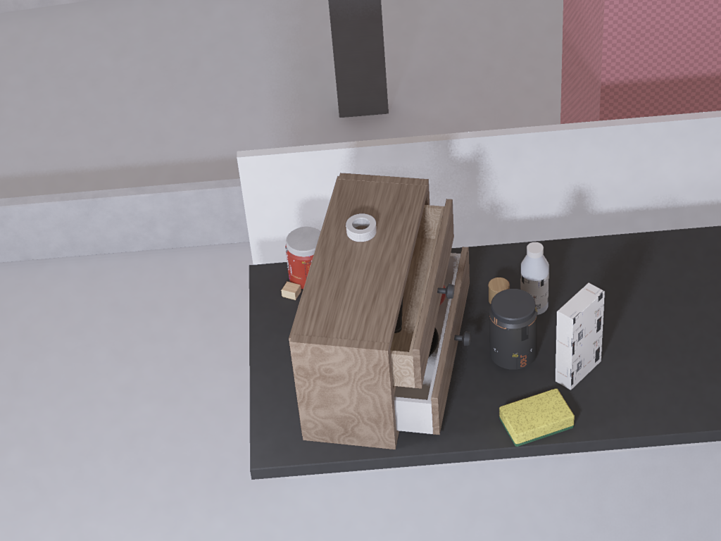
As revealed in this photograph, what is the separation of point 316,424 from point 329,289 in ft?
0.800

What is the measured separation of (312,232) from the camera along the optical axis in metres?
3.168

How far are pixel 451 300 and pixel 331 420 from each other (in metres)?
0.323

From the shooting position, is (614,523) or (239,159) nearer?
(239,159)

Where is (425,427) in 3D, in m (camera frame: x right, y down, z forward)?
(0.114, 0.275, 2.886)

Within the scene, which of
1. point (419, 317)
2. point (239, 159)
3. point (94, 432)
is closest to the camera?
point (419, 317)

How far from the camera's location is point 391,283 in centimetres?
283.9

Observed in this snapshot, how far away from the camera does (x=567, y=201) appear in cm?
344.9

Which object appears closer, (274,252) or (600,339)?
(600,339)

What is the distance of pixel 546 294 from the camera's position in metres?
3.091

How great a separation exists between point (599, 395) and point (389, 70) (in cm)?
242.2

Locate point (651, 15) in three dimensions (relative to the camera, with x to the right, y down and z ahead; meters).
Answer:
(0.619, -0.543, 3.499)

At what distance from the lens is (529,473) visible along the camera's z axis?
13.099ft

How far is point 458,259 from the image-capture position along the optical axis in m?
3.096

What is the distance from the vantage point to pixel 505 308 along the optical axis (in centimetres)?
294.5

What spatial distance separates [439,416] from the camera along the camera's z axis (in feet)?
9.417

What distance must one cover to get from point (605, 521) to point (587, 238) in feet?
2.980

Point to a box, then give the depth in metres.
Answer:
(579, 336), 2.898 metres
